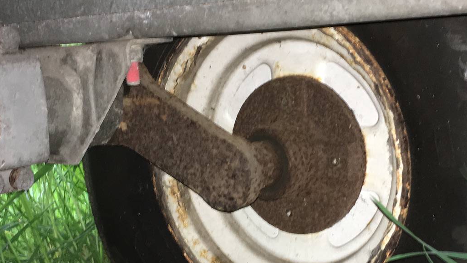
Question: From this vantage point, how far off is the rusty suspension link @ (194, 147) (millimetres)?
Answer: 1002 mm

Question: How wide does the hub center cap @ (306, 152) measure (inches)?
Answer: 6.2 in

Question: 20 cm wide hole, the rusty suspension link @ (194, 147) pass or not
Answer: yes

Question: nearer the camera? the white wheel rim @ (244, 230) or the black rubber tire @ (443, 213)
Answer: the black rubber tire

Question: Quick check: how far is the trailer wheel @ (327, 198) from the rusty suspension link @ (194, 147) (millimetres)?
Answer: 150 mm

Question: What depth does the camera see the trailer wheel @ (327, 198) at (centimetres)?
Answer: 105.4 cm

